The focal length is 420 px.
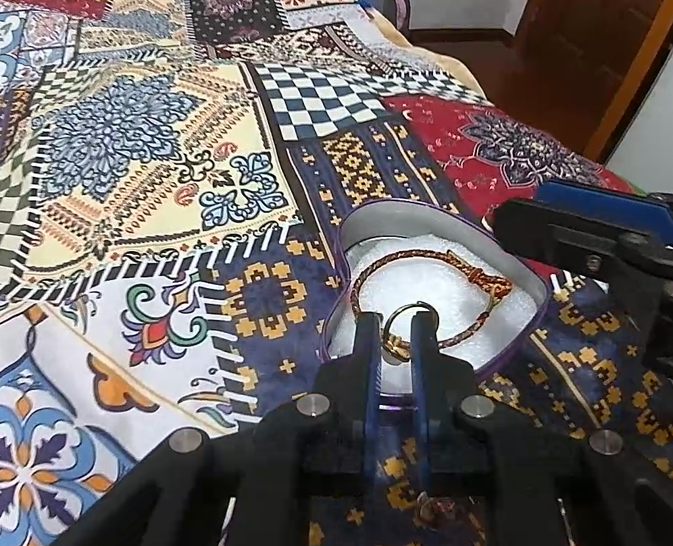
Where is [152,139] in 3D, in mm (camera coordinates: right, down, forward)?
(-125, -83, 246)

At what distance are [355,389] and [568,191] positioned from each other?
0.105m

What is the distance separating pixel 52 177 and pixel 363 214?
215 millimetres

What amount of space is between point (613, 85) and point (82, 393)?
6.470 feet

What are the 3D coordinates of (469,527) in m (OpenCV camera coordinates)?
(0.048, 0.104, 0.137)

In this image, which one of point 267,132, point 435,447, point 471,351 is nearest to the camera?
point 435,447

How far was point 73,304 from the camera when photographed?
183mm

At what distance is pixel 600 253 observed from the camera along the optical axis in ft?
0.307

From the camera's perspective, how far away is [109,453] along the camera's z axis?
0.457ft

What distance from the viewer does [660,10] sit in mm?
646

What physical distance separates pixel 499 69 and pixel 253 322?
6.367 ft

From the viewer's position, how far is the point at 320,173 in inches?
9.71

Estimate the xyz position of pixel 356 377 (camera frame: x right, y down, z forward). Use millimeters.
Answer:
(4, 24, 93)

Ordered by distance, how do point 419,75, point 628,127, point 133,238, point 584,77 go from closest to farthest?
1. point 133,238
2. point 419,75
3. point 628,127
4. point 584,77

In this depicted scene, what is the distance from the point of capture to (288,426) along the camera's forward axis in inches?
3.10

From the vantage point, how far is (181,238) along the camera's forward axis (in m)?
0.217

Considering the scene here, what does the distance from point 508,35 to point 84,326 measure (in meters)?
2.324

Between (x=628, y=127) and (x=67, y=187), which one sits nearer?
(x=67, y=187)

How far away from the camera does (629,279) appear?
0.081 meters

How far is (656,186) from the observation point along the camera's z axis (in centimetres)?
90.1

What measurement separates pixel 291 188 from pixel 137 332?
121 mm

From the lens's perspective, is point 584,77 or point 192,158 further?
point 584,77

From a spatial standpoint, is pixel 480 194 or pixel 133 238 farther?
pixel 480 194
